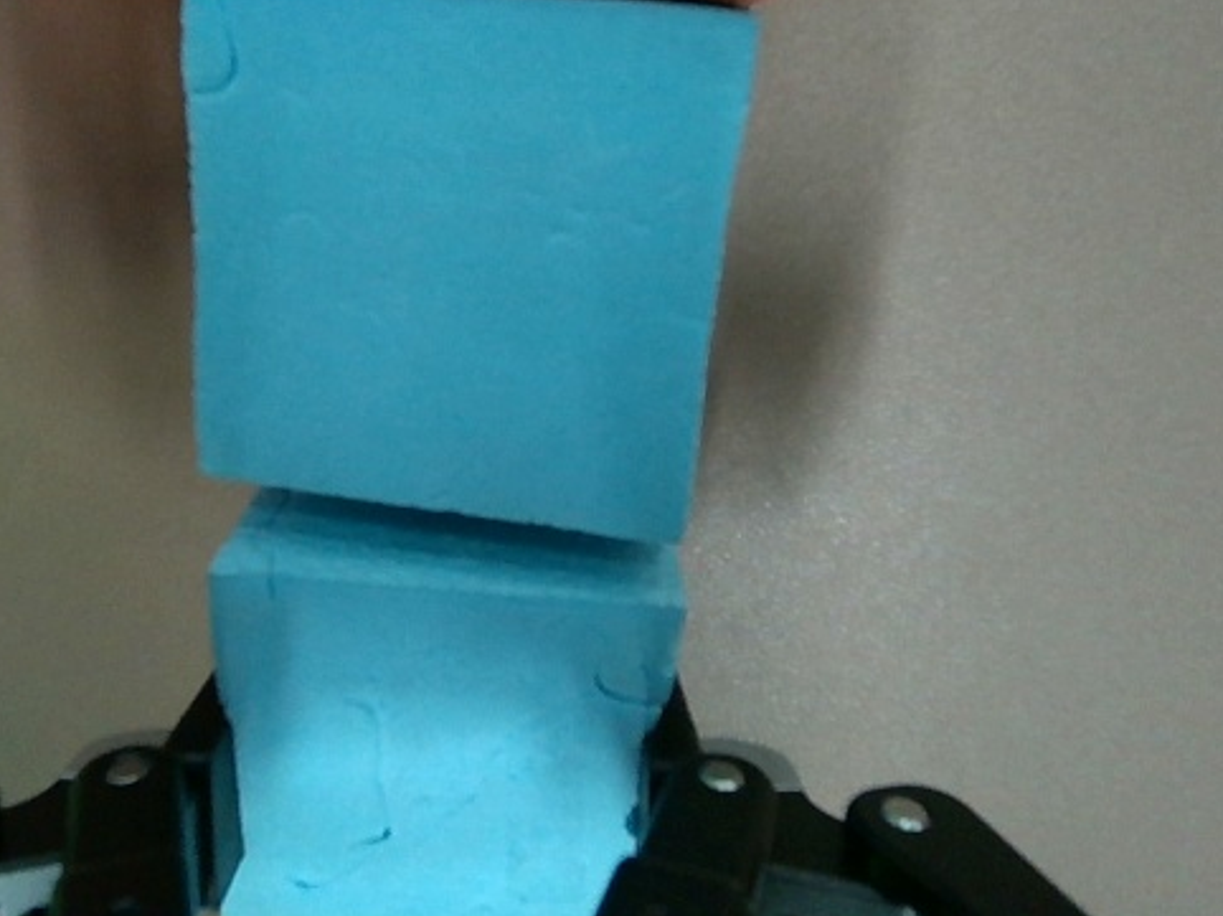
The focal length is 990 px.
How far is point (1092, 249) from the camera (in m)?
0.151
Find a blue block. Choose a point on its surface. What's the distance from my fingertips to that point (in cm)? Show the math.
Where the fingertips would meet: at (451, 717), depth ≈ 16.4 cm
Blue block: at (463, 189), depth ≈ 10.4 cm
Forward = object depth - fingertip depth = 10.4 - 16.4 = -6.0 cm
Right of the fingertips ≈ 0.5 cm
Down from the fingertips ≈ -7.9 cm
Distance = sqrt(forward^2 + right^2 + down^2) = sqrt((-6.0)^2 + 0.5^2 + (-7.9)^2) = 9.9 cm
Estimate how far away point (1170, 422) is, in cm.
15.6
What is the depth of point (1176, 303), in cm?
15.1
